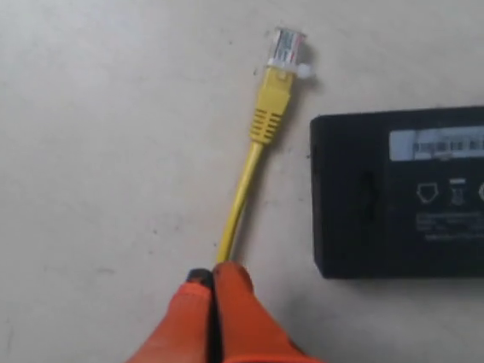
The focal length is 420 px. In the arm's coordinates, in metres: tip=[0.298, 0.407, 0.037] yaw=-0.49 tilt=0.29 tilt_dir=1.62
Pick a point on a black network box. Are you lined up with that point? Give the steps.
Black network box: pixel (399, 206)
Where the gripper would land: (228, 265)
Gap right in the image: about 0.055 m
Gap up in the image: about 0.028 m
Image right, in the arm's axes = (cos(yaw), sin(yaw)) = (cos(-0.49), sin(-0.49)) = (0.882, -0.471)
Image up, in the arm's axes = (-sin(yaw), cos(yaw)) = (0.471, 0.882)
Move = gap right * image right + gap up * image up = 0.055 * (0.882, -0.471) + 0.028 * (0.471, 0.882) = (0.062, -0.001) m
Target = tip + move = (0.298, 0.407) + (0.062, -0.001) = (0.360, 0.406) m
Distance to move = sqrt(0.062^2 + (-0.001)^2) = 0.062 m
Lined up (within 0.02 m)? 0.062 >= 0.02, so no
